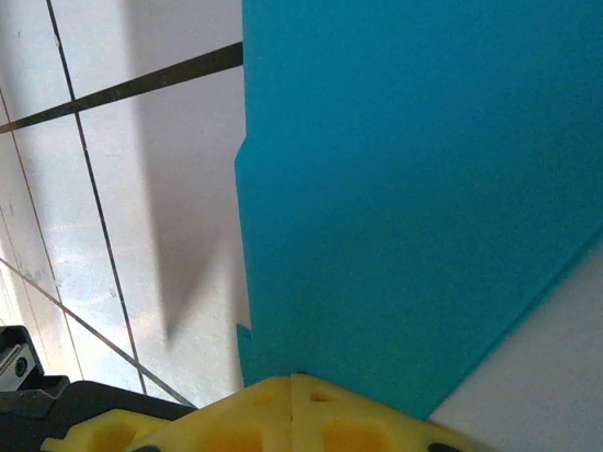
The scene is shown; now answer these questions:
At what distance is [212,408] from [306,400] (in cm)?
1.7

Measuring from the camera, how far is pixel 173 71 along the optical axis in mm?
96

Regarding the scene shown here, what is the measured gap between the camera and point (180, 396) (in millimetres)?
145

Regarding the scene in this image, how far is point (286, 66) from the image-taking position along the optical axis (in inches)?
2.76

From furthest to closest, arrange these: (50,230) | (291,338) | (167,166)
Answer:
1. (50,230)
2. (167,166)
3. (291,338)

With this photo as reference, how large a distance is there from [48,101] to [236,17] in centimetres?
12.0

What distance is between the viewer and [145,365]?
162 mm

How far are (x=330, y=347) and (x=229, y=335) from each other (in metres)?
0.037

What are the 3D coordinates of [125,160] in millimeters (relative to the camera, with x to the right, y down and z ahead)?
(-52, -19, 126)

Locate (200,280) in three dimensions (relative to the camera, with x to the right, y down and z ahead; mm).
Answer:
(-27, 14, 113)

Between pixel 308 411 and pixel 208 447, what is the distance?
1.7cm

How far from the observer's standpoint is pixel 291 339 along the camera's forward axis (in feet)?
0.290

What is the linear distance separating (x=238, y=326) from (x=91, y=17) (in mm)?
93

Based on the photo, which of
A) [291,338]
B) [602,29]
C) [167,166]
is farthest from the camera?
[167,166]

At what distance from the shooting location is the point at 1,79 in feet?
0.660

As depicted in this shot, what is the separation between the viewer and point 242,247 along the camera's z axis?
9.5 centimetres

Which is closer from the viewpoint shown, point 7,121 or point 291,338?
point 291,338

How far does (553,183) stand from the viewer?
49 mm

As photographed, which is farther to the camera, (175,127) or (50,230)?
(50,230)

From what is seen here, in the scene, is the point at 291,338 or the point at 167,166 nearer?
the point at 291,338

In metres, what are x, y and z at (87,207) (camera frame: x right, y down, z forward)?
(-0.082, -0.007, 0.162)

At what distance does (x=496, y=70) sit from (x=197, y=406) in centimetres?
12.8

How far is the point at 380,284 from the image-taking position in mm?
69
